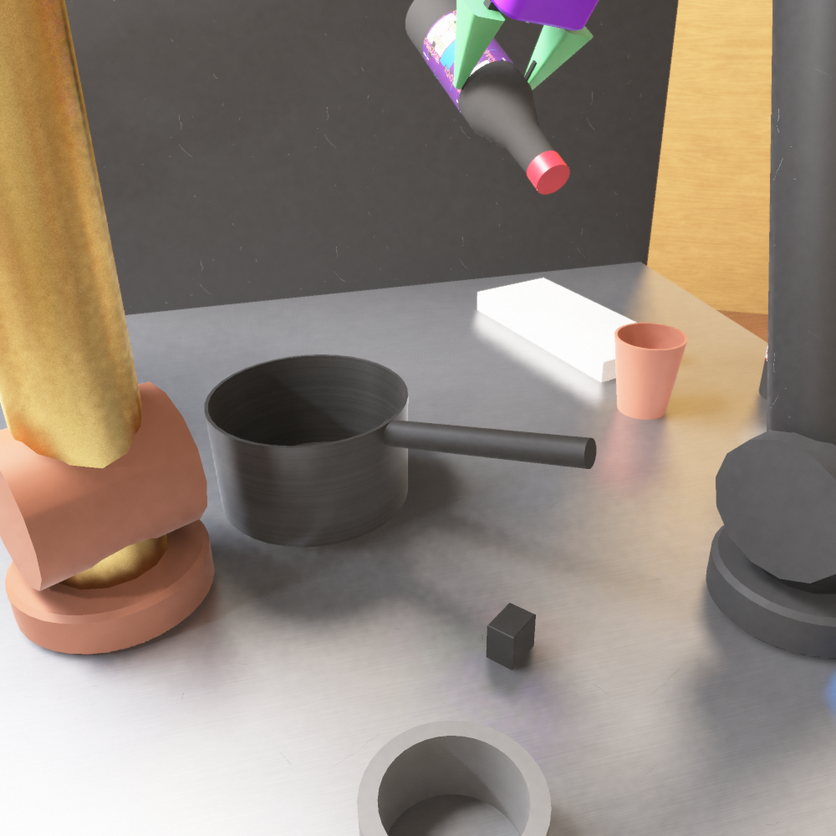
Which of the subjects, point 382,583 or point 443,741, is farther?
point 382,583

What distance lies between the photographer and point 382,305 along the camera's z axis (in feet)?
3.758

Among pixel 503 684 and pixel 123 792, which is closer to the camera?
pixel 123 792

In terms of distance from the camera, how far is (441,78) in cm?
73.5

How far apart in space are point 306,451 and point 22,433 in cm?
19.6

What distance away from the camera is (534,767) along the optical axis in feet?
1.413

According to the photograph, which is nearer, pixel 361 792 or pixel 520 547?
pixel 361 792

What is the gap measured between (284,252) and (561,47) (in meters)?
0.546

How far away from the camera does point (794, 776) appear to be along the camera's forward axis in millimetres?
479

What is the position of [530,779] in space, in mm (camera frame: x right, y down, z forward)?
(57, 184, 424)

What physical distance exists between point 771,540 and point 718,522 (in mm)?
146

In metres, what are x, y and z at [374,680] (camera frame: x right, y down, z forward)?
(-0.029, 0.172, 0.548)

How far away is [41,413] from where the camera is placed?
512 millimetres

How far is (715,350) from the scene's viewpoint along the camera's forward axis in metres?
0.995

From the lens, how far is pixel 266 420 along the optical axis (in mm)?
784

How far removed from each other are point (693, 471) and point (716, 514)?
68mm

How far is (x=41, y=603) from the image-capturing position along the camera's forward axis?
1.864 ft
